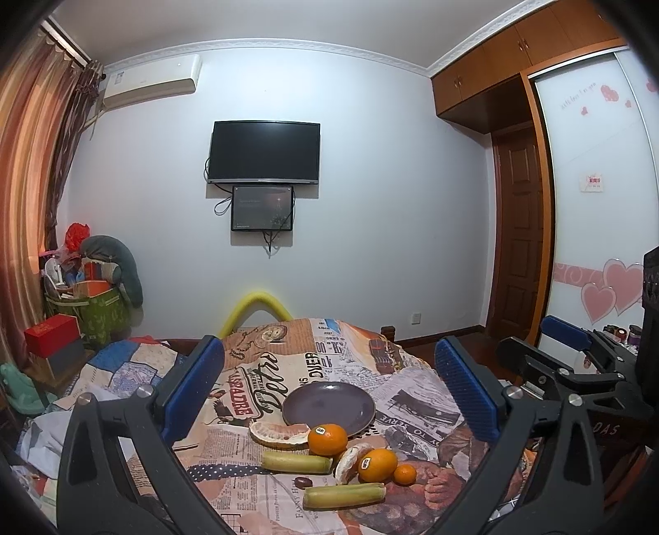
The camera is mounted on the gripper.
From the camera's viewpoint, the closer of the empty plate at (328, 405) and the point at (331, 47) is the empty plate at (328, 405).
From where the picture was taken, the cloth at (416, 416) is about 0.46 meters away.
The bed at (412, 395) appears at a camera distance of 0.55 meters.
